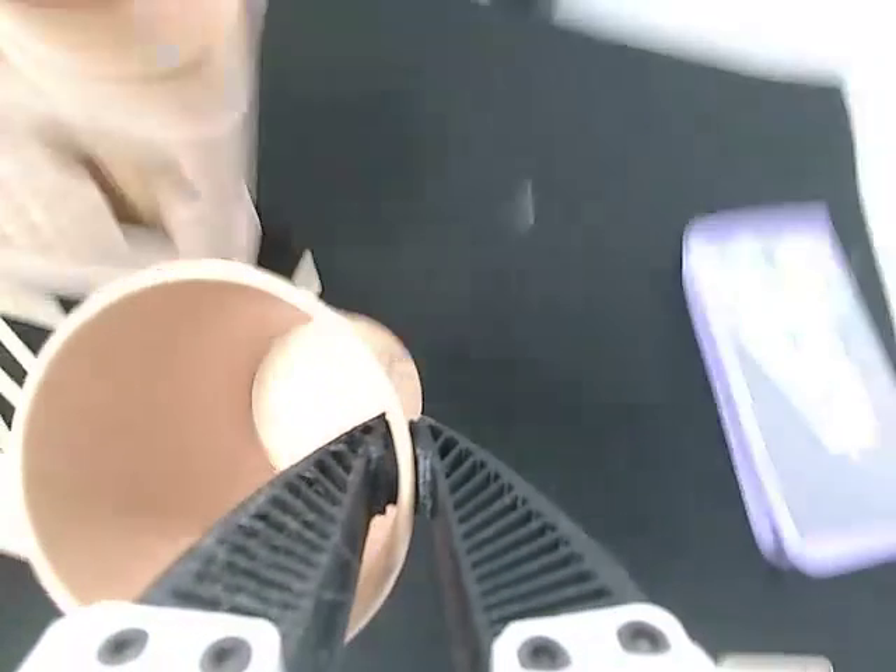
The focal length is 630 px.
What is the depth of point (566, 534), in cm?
9.5
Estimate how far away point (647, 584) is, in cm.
35.4
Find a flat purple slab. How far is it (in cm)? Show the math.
Pixel: (791, 387)
Opposite edges: (753, 207), (858, 569)
Size in pixels = sqrt((858 - 753)^2 + (569 - 207)^2) = 377 px
Real size ≈ 24.3 cm
Depth = focal length * real size / size in pixels = 630 * 24.3 / 377 = 40.6 cm
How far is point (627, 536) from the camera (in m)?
0.36
